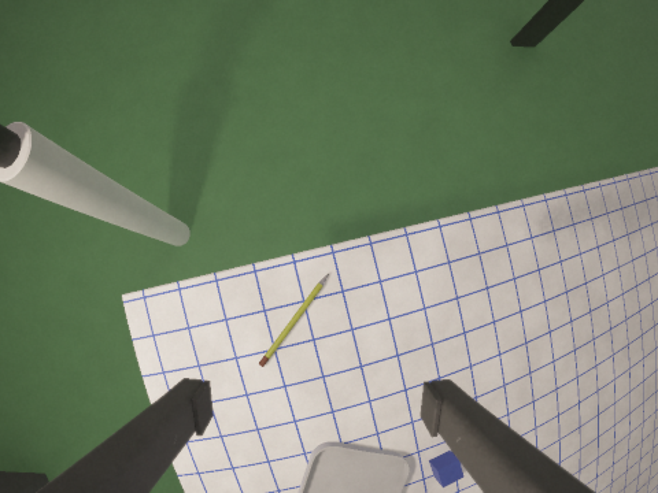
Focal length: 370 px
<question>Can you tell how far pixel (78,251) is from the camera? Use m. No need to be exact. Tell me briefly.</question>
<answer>Pixel (78,251) sits about 1.2 m away.</answer>
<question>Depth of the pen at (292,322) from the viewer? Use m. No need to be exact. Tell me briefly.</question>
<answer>The pen at (292,322) sits about 0.4 m away.</answer>
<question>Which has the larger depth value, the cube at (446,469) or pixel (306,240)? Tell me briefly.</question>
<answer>Looks like pixel (306,240).</answer>
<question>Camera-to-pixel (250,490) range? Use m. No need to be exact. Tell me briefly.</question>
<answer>Somewhere near 0.4 m.</answer>
